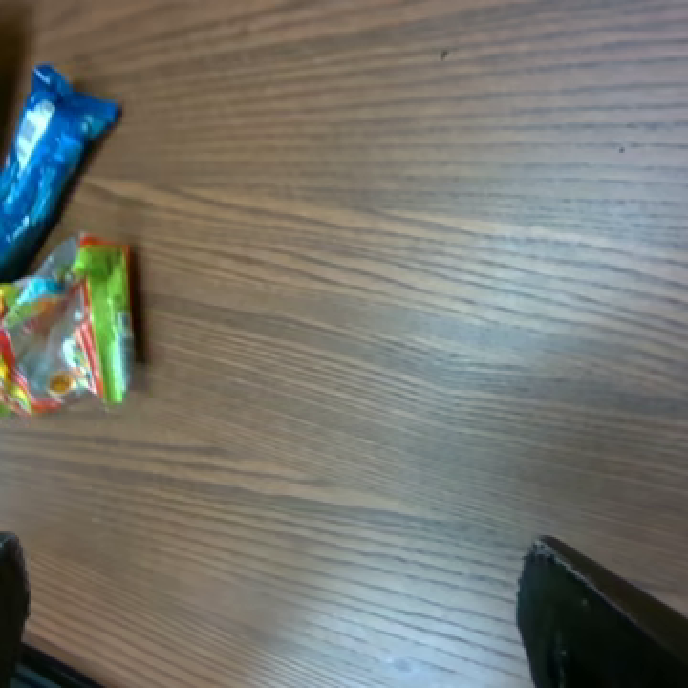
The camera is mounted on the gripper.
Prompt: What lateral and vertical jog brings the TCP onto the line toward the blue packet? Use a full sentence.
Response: The sideways and vertical offset from the gripper's axis to the blue packet is 13.5 cm left and 3.6 cm up.

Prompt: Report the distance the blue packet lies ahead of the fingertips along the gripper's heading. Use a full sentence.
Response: Measured along the approach axis, the fingertips are short of the blue packet by 36.1 cm.

